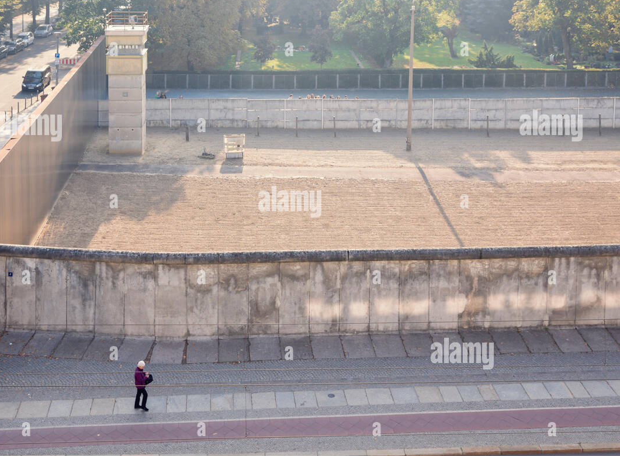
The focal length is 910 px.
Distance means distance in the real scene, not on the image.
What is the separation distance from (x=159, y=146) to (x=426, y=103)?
1666 cm

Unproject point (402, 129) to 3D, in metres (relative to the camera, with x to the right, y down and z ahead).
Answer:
(5.70, -6.04, 56.15)

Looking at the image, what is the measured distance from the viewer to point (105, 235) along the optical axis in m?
35.7

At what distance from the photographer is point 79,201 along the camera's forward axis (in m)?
40.2

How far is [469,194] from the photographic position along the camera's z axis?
42.7 metres

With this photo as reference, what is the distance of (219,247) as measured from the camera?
34494mm

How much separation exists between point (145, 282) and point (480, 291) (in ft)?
30.4

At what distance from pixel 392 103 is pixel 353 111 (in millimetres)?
2466

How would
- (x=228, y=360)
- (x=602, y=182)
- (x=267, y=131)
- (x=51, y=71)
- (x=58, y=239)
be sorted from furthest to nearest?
(x=51, y=71) > (x=267, y=131) > (x=602, y=182) > (x=58, y=239) > (x=228, y=360)

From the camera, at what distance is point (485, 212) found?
39961 mm

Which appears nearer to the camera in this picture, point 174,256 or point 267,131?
point 174,256

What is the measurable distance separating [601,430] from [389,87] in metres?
59.6

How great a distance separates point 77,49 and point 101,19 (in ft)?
32.1

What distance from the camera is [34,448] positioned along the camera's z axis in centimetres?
1983

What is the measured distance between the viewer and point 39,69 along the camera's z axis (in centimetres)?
6578

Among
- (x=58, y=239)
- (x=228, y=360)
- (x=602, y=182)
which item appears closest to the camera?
(x=228, y=360)

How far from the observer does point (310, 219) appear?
38.1m

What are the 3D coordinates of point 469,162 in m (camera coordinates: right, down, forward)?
(8.44, -3.45, 48.52)

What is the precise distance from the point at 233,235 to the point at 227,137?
14.4 meters

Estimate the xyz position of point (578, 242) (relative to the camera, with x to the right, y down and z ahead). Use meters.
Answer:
(10.48, 0.56, 35.93)

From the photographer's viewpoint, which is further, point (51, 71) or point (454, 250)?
point (51, 71)

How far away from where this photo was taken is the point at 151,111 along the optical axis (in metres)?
55.4
